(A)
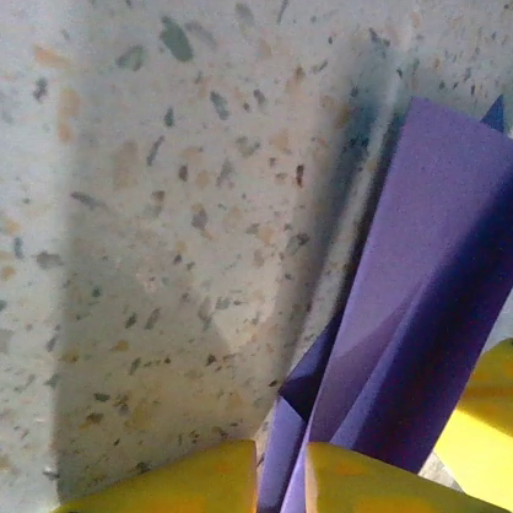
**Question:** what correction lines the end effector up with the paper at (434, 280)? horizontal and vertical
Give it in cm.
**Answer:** right by 3.4 / up by 2.6

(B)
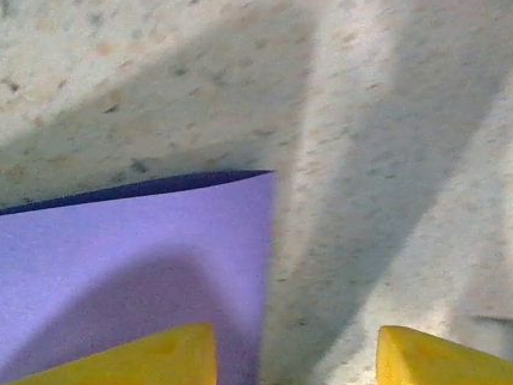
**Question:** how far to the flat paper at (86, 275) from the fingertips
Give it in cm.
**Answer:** 5.9

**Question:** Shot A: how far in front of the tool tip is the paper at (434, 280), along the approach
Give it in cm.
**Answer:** 3.1

